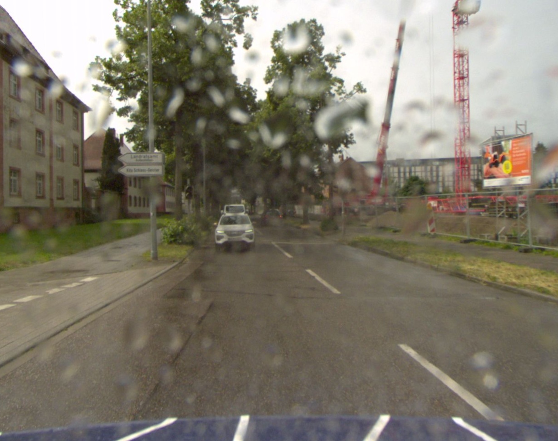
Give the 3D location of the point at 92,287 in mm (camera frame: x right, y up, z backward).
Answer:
(-4055, -1441, -8647)

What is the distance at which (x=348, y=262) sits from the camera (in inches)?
517

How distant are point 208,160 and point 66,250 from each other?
2621 cm

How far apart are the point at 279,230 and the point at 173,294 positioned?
22.5 meters

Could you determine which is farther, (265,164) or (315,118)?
(265,164)

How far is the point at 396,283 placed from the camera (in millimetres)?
9672

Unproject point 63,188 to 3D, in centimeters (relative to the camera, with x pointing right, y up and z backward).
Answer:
(-1885, 274, -3456)

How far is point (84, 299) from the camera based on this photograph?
749 centimetres

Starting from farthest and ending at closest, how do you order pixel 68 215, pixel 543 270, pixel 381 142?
pixel 381 142
pixel 68 215
pixel 543 270

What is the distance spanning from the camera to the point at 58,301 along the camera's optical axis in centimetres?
726

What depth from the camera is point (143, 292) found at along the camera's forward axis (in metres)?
8.32

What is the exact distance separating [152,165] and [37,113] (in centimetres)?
2323

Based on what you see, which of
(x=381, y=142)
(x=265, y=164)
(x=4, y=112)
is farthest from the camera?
(x=381, y=142)

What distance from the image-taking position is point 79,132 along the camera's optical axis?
38.0 metres

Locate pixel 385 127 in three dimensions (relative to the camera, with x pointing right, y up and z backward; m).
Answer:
(19.15, 17.22, -77.97)

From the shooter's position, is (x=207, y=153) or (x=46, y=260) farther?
(x=207, y=153)

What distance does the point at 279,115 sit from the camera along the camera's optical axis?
2720 centimetres

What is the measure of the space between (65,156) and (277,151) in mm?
18456

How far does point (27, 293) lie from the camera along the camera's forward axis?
819 cm

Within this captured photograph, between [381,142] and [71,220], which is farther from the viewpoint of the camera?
[381,142]

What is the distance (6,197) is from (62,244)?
12.3m

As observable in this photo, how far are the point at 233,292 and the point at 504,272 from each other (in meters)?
6.56

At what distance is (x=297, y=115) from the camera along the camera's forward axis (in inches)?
1097
